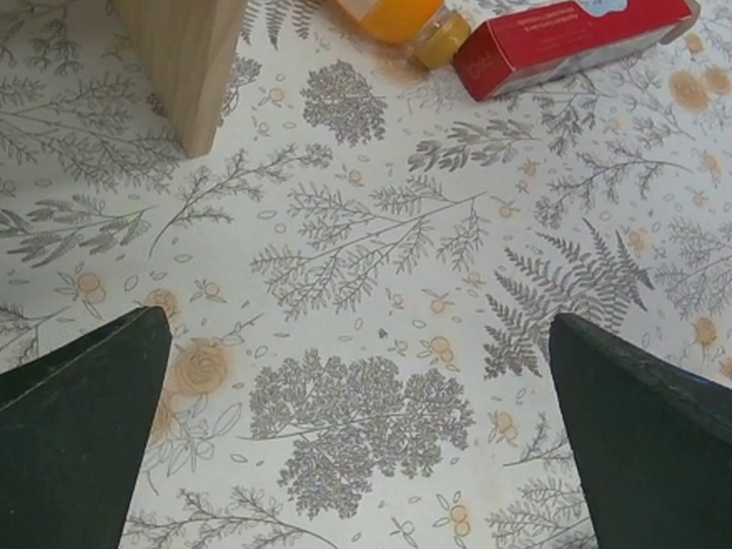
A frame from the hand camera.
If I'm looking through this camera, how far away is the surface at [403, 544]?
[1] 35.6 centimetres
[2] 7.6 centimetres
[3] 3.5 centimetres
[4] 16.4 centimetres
[1]
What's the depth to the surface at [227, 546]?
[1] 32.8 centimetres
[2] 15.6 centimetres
[1]
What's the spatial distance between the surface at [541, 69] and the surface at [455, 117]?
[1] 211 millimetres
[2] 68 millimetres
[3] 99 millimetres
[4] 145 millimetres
[2]
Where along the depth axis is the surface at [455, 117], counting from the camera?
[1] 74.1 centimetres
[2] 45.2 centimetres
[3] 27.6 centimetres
[2]
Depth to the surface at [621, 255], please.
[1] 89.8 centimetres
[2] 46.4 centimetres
[2]
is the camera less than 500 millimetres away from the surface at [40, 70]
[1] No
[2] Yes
[2]
